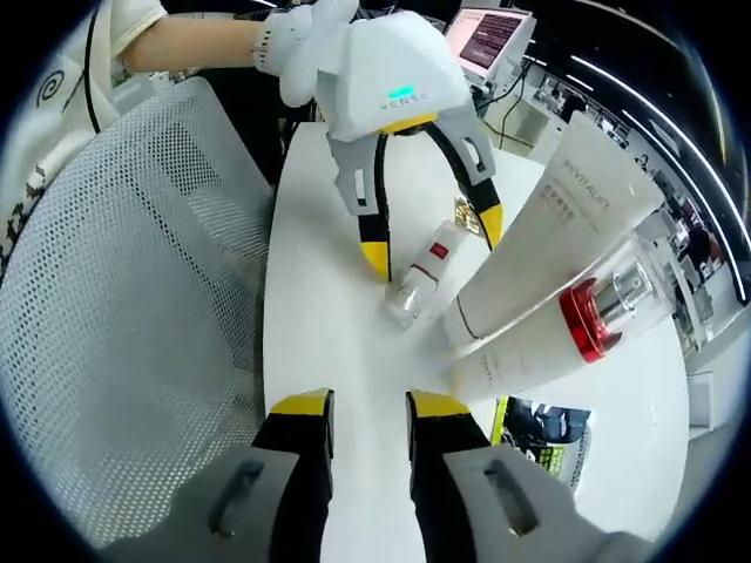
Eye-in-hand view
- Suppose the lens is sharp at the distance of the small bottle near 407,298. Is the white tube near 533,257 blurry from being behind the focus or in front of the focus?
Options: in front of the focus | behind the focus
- in front of the focus
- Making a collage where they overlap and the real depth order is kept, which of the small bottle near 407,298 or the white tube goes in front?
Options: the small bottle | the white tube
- the white tube
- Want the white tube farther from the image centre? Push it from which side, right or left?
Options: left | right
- left
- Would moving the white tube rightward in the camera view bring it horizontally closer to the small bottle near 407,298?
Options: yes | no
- no
